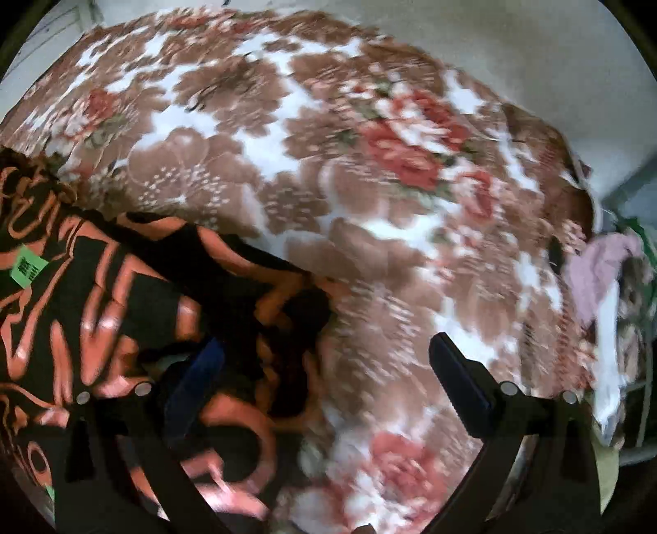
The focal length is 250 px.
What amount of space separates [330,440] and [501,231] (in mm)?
391

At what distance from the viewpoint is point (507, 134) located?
430mm

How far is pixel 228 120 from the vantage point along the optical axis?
276 millimetres

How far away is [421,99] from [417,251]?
33.3cm

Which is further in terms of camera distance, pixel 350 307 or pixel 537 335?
pixel 537 335

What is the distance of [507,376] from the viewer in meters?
0.256

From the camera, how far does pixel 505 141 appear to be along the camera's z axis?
42.8 cm

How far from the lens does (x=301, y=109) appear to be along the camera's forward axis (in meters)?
0.316

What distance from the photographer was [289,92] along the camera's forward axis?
32.5cm

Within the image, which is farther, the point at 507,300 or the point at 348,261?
the point at 507,300

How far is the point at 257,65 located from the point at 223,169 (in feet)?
0.895

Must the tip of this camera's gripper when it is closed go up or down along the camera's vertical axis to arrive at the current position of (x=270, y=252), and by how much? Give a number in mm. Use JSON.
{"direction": "up", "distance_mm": 50}

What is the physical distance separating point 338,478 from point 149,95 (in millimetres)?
562

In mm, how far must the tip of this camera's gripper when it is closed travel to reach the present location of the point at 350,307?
101

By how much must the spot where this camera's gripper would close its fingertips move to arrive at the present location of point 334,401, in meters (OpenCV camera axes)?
(0.004, 0.076, 0.062)

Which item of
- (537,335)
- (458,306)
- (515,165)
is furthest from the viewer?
(515,165)

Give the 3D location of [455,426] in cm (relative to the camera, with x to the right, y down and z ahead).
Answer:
(13.8, 17.5, 21.0)

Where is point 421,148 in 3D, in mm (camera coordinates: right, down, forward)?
(150, -189, 355)

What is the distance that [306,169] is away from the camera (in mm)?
278

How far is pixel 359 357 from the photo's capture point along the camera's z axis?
8.35 inches

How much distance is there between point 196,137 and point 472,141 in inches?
18.74

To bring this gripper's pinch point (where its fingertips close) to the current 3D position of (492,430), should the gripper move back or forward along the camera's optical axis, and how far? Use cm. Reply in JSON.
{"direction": "back", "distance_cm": 7.7}

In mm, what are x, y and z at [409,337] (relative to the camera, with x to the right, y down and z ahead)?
(80, 70, 236)

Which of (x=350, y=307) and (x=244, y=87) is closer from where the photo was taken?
(x=350, y=307)

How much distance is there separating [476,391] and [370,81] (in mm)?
494

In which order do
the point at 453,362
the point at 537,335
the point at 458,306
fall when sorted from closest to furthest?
the point at 453,362 < the point at 458,306 < the point at 537,335

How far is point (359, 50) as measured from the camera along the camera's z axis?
383 millimetres
